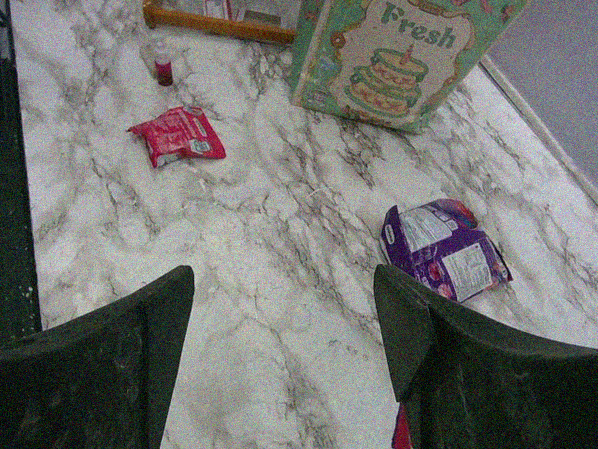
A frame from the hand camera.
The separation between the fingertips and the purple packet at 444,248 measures 0.290 m.
